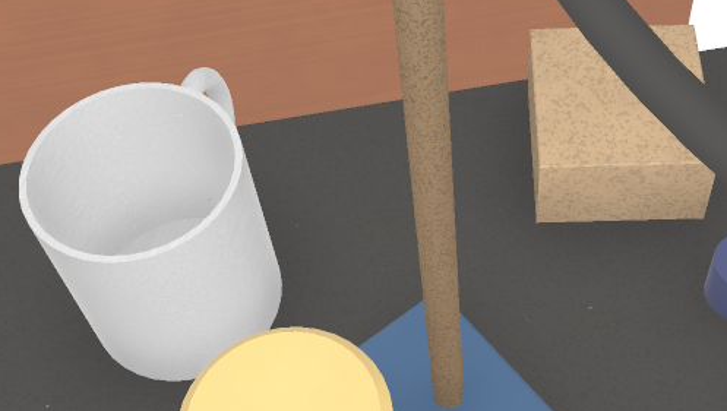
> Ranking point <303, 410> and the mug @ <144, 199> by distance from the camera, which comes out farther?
It would be the mug @ <144, 199>.
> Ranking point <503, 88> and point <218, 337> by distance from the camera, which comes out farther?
It would be point <503, 88>.
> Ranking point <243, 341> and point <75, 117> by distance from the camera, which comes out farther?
It would be point <75, 117>.
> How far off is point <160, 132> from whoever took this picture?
Roughly 51.4 cm from the viewpoint.
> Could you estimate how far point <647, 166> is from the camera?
Close to 51.2 cm.
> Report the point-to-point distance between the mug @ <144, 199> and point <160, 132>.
Close to 4.9 cm.
